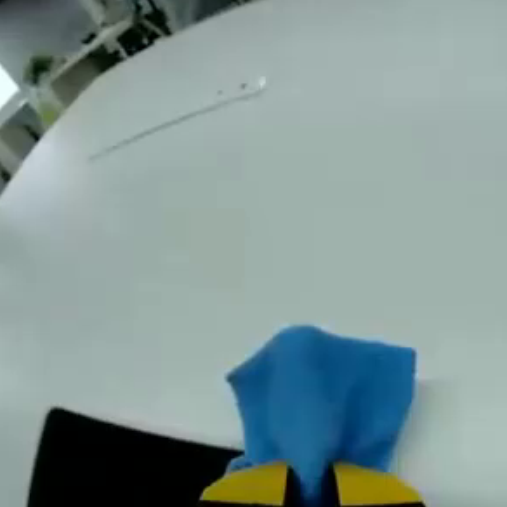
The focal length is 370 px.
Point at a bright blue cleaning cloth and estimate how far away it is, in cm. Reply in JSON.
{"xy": [325, 396], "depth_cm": 11.2}
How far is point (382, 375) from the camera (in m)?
0.120
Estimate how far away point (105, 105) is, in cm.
62.8
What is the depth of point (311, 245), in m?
0.225
